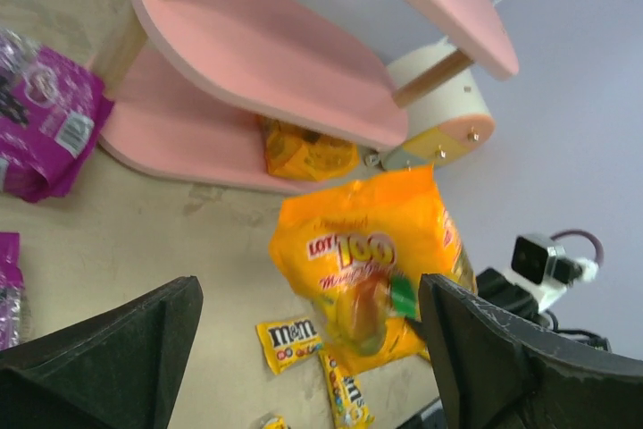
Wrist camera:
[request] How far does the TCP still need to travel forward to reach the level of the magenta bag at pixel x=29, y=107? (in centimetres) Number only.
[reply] 21.9
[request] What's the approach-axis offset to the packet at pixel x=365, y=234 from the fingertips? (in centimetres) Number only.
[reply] 9.4
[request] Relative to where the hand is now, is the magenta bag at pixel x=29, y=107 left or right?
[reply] left
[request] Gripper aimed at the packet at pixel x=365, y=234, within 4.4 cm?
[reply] No
